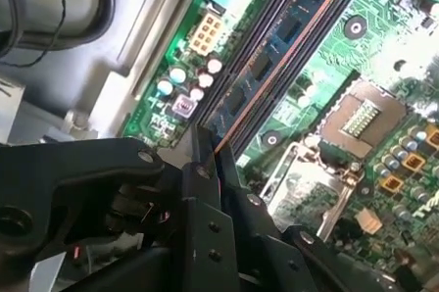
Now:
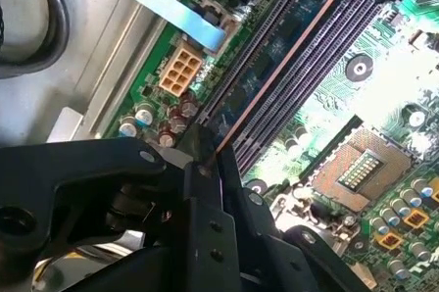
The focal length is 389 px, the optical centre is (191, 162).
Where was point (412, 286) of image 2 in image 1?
[416, 231]
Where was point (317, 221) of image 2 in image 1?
[326, 167]
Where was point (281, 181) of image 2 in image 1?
[293, 131]
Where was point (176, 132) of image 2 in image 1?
[204, 86]
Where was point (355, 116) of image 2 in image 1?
[354, 70]
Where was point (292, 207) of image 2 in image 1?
[304, 154]
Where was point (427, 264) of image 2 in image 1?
[428, 208]
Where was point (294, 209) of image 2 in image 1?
[305, 156]
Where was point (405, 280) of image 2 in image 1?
[409, 224]
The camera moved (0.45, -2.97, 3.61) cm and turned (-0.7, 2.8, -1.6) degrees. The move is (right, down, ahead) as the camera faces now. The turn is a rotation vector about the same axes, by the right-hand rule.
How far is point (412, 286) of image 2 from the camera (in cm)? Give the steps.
Match in image 1: (416, 231)
Lens distortion: small
With the camera's turn undone = (416, 231) rotated by (0.7, -2.8, 1.6) degrees = (389, 230)
Shift in y = 230 - 286 = -56 px
Pixels from centre = 230 - 162 = 68 px
Depth = (focal length * move down - pixels from centre * move ahead) / shift = (389 * (-2.97) - 68 * 3.61) / (-56) = (-1155.33 - 245.48) / (-56) = -1400.81 / (-56) = 25.0 cm
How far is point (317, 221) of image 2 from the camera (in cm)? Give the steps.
Match in image 1: (326, 167)
Lens distortion: small
With the camera's turn undone = (326, 167) rotated by (0.7, -2.8, 1.6) degrees = (305, 166)
Shift in y = 166 - 221 = -55 px
Pixels from centre = 166 - 162 = 4 px
Depth = (focal length * move down - pixels from centre * move ahead) / shift = (389 * (-2.97) - 4 * 3.61) / (-55) = (-1155.33 - 14.44) / (-55) = -1169.77 / (-55) = 21.3 cm
